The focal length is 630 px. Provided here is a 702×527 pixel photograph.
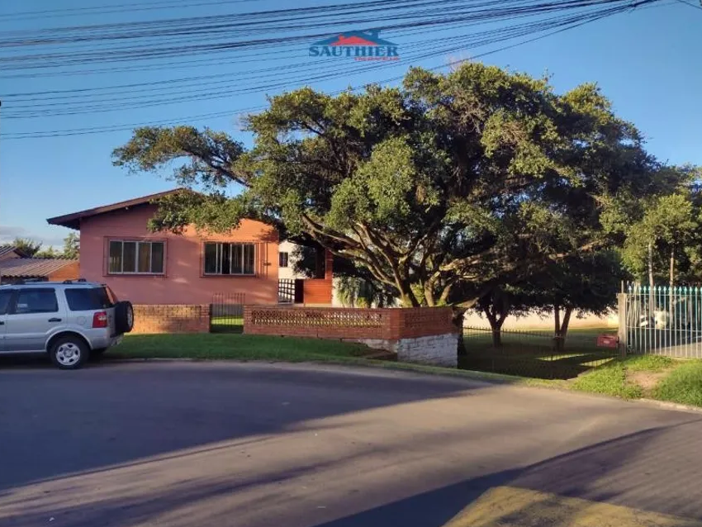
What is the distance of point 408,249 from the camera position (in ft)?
66.3

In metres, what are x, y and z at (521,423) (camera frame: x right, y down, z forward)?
(2.37, 2.22, 8.73)

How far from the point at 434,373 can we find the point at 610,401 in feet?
12.4

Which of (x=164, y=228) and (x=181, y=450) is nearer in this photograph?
(x=181, y=450)

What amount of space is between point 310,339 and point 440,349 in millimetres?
4204

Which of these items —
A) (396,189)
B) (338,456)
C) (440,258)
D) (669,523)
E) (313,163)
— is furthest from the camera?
(440,258)

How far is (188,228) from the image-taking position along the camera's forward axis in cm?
2510

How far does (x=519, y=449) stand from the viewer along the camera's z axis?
7.22 meters

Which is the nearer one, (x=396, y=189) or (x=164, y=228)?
(x=396, y=189)

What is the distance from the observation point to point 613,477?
6.17 meters

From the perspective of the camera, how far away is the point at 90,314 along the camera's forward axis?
1309 cm

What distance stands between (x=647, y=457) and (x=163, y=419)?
590cm

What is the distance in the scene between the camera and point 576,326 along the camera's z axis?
5012 cm

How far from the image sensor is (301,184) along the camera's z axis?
17082mm

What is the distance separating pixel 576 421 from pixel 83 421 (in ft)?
22.1

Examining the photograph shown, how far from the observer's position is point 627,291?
18437 mm

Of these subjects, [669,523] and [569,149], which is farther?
[569,149]

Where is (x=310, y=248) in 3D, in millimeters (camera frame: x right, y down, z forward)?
(-1909, -715, 29382)

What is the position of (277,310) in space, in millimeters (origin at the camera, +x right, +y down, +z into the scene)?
(-2175, 1397, 18510)

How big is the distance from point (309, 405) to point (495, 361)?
45.8ft

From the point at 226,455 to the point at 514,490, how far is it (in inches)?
116

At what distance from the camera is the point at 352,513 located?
5.08 m

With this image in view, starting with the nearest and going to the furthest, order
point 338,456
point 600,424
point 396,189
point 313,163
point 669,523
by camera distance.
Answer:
point 669,523 → point 338,456 → point 600,424 → point 396,189 → point 313,163
